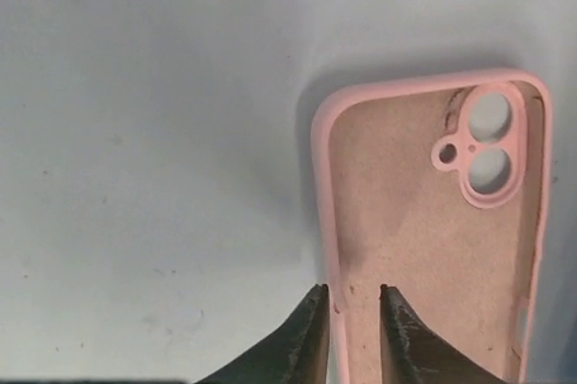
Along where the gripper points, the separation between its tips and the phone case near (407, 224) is three centimetres.
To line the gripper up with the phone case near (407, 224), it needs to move two centimetres to the right.
